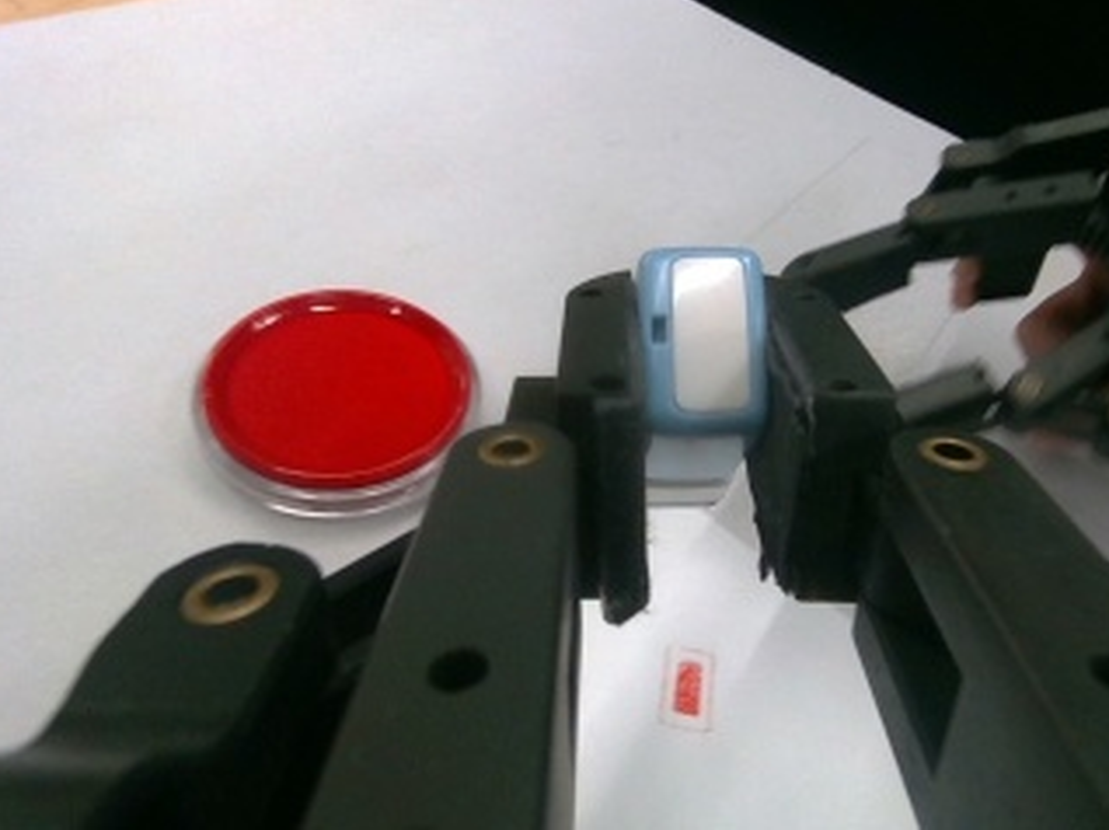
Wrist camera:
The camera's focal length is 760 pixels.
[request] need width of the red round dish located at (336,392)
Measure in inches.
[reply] 2.9 inches
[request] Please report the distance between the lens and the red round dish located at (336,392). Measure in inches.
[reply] 8.7 inches
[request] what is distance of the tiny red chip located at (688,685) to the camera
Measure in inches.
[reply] 7.9 inches
